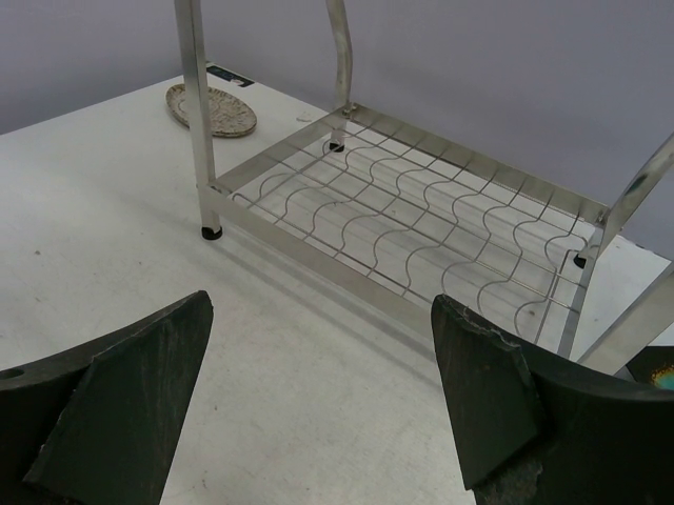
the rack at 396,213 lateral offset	right 0.081 metres
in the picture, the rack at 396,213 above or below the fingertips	above
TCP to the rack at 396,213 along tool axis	0.307 metres
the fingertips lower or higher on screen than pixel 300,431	higher
